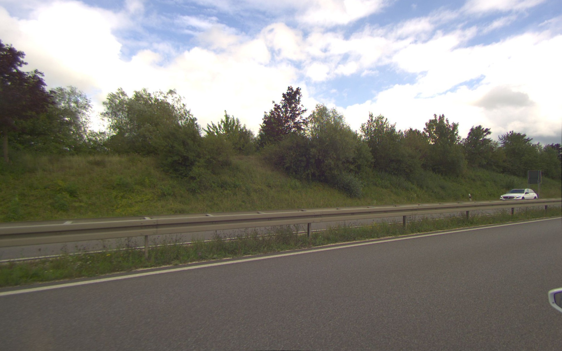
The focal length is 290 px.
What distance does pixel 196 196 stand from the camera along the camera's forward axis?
1985 cm

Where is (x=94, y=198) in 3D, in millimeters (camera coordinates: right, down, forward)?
(-10918, 1149, 16697)

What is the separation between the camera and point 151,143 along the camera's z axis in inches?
1027

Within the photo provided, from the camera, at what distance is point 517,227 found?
9569mm

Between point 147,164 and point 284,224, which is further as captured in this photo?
point 147,164

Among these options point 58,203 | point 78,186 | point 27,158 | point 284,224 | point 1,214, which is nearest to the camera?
point 284,224

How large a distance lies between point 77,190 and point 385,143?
96.7 feet

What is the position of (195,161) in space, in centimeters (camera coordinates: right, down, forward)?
(-652, -119, 2130)

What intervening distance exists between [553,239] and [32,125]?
30980 mm

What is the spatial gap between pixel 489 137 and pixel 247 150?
44.3m

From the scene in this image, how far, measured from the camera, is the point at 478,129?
158 feet

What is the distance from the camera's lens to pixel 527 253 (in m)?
6.01

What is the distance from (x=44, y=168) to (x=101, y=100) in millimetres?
9842

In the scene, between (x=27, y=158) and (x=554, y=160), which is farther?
(x=554, y=160)

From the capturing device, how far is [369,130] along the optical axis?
33.6m

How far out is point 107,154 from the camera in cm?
2270

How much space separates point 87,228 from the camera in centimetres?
501

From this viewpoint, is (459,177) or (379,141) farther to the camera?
(459,177)

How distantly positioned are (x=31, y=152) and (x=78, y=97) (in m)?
7.00

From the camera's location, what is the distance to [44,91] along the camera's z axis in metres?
18.9

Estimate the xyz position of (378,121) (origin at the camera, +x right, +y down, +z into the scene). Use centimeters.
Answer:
(1170, -668, 3554)

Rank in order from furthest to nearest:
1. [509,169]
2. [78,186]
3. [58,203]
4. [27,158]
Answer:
[509,169] → [27,158] → [78,186] → [58,203]

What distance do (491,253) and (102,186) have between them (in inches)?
781
